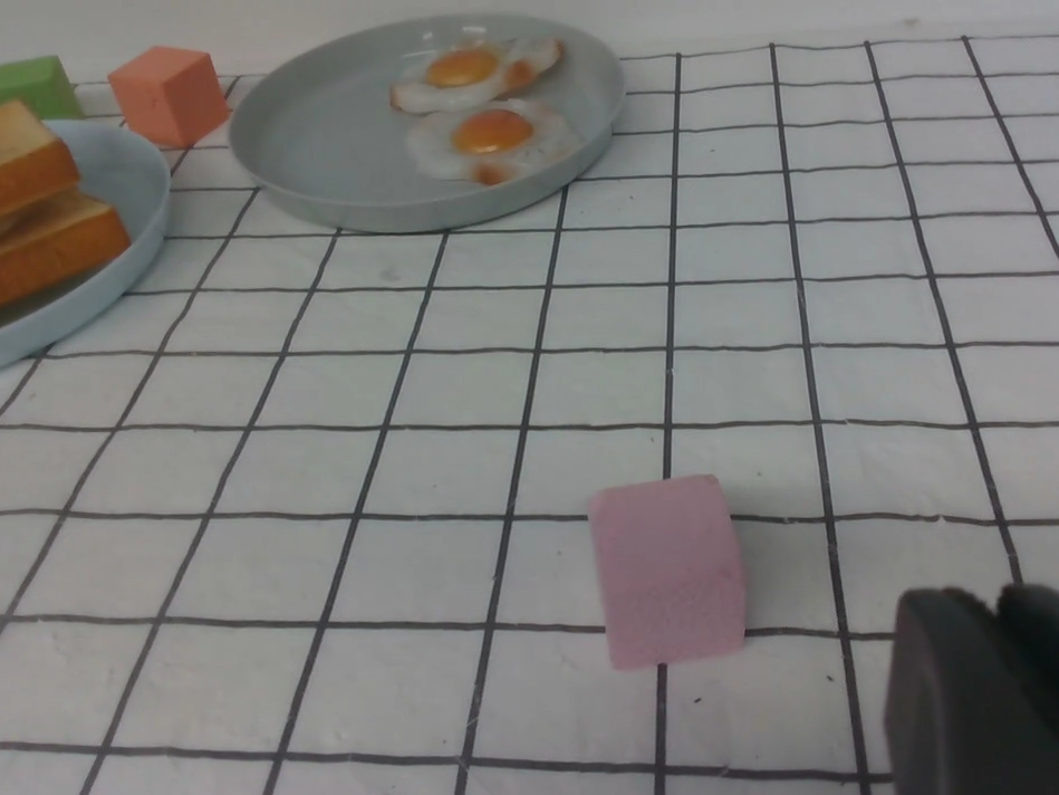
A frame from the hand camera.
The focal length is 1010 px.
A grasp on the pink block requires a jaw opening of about 3.5 cm.
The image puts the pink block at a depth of 24.7 cm.
